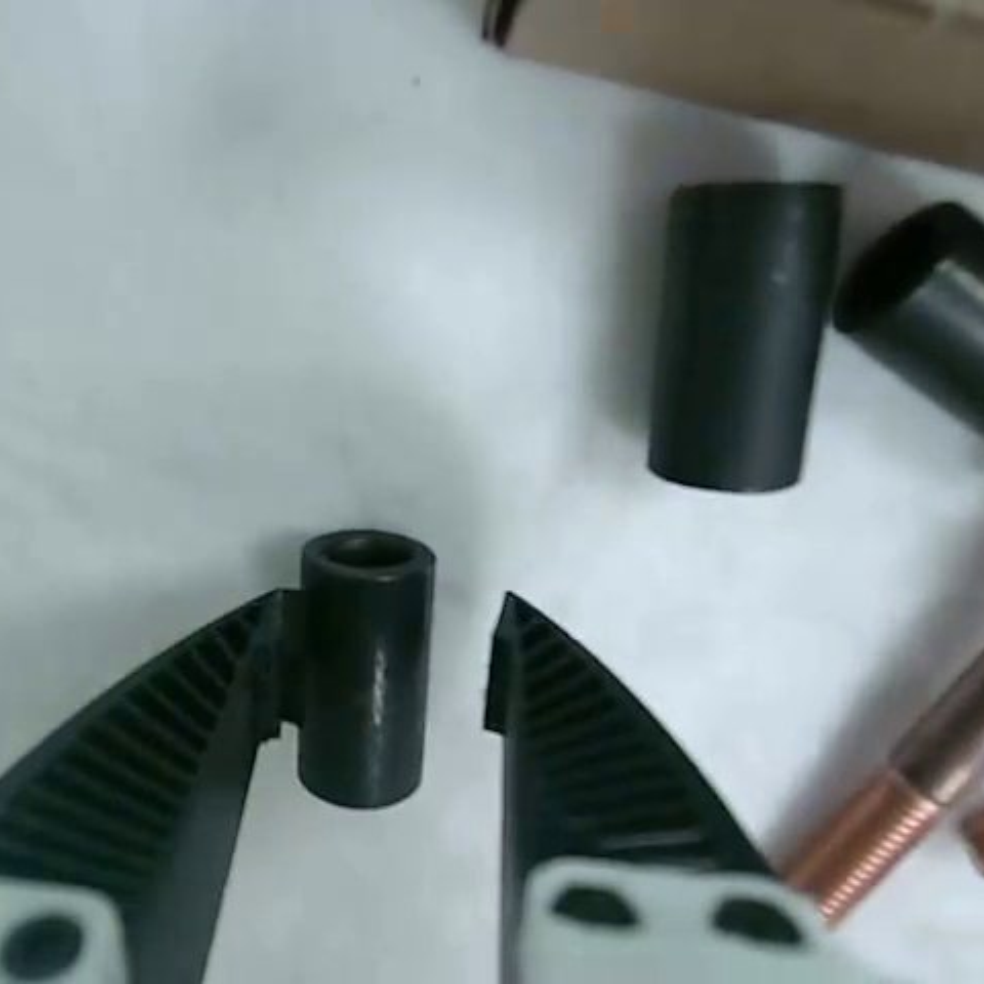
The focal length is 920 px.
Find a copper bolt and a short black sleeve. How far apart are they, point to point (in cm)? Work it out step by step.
Copper bolt: pixel (890, 808), depth ≈ 12.4 cm
Short black sleeve: pixel (367, 669), depth ≈ 11.6 cm
Gap across the image ≈ 7.3 cm
Depth gap = 12.4 - 11.6 = 0.8 cm
Total distance = √(gap across the image² + depth gap²) = √(7.3² + 0.8²) = 7.3 cm
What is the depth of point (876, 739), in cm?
13.1
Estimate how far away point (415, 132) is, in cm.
11.4
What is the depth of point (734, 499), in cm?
12.4
